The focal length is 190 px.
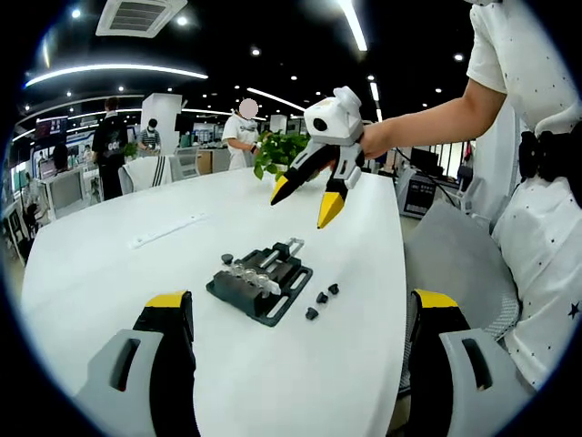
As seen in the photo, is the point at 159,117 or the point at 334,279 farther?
the point at 159,117

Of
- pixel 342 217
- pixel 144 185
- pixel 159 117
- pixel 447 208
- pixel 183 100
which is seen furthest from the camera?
pixel 183 100

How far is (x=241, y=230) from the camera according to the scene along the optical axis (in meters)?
0.496

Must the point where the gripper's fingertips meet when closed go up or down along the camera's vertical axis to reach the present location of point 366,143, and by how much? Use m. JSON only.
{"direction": "up", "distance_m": 0.166}

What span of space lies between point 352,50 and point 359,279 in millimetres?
3758

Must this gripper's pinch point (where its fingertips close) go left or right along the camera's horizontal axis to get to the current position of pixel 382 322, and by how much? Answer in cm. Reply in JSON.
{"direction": "right", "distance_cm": 12.4}

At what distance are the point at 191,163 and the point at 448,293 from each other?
11.281 feet

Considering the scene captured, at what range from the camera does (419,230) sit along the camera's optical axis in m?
0.441

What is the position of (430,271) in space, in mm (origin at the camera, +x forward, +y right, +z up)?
(305, 261, -118)

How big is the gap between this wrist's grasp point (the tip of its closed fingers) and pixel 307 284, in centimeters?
21.9

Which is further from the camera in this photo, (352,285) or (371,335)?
(352,285)

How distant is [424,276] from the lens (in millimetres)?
314

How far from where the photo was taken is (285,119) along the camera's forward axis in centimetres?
541.6

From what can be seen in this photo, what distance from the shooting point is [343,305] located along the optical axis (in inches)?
10.96

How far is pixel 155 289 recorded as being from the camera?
0.246 meters

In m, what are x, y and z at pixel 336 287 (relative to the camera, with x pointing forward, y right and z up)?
(0.305, 0.062, -0.127)

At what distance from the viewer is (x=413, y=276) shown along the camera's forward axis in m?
0.348

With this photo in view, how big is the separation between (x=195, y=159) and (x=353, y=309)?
3365 mm

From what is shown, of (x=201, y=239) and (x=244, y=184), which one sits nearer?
(x=201, y=239)

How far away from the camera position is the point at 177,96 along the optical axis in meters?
4.302

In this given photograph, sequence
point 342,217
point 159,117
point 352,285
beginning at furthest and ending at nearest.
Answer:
point 159,117
point 342,217
point 352,285

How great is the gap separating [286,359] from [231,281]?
131 mm

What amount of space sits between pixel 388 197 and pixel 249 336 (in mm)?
1011

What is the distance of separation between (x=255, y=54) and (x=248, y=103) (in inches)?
98.25

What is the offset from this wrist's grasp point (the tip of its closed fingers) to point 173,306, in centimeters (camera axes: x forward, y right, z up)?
(-4.4, -6.5, 1.3)

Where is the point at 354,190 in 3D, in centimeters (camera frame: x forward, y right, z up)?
(105.6, 31.1, 12.2)

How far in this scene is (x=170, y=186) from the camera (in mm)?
896
